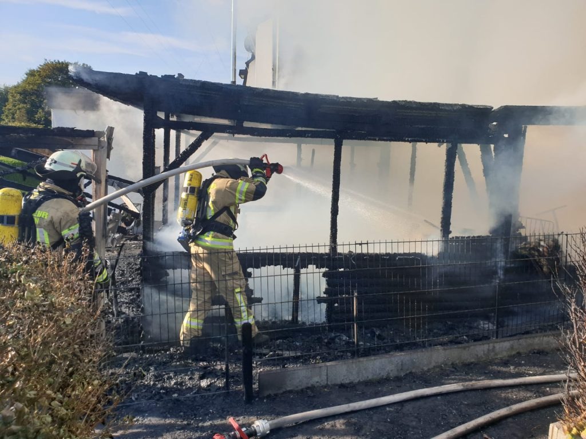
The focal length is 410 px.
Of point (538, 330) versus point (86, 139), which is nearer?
point (86, 139)

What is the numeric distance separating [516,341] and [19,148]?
27.5 ft

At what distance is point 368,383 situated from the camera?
4496 millimetres

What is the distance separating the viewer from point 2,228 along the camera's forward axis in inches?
164

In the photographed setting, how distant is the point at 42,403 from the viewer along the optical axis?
184 cm

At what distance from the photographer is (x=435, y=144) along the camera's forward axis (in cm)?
1680

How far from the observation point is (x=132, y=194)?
18266mm

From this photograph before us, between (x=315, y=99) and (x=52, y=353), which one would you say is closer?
(x=52, y=353)

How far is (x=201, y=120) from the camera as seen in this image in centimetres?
829

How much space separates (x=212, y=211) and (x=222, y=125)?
1377 millimetres

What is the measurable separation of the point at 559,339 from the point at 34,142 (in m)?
7.32

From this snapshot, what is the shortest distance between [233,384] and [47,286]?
2.34 m

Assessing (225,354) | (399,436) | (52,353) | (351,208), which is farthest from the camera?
(351,208)

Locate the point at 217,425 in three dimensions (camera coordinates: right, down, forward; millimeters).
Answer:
(-683, 1873, 3719)

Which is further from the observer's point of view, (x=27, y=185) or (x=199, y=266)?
(x=27, y=185)

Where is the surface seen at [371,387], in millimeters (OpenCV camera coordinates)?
(845, 1810, 4398)

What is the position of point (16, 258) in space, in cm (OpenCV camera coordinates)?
(-213, 30, 316)

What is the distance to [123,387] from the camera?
4125mm

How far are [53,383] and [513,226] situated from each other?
7.63m

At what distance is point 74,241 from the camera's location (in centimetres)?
443

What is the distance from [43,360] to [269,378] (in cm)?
252

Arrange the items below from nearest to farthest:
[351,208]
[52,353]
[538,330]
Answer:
1. [52,353]
2. [538,330]
3. [351,208]

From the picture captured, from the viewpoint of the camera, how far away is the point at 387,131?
6.68m
